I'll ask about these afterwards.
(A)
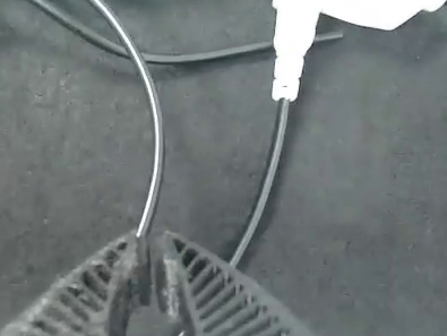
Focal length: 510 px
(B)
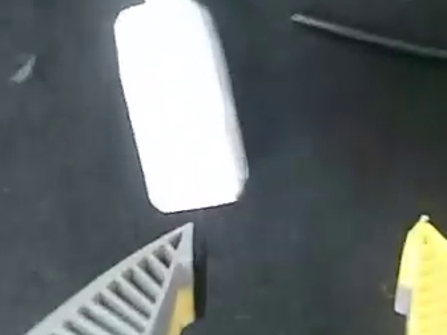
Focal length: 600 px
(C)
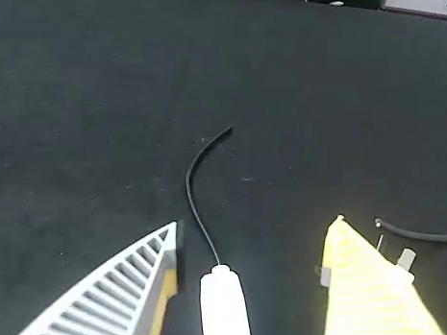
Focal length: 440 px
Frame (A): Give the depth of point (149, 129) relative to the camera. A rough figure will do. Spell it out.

seventeen centimetres

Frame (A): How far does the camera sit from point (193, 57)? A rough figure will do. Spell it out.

seventeen centimetres

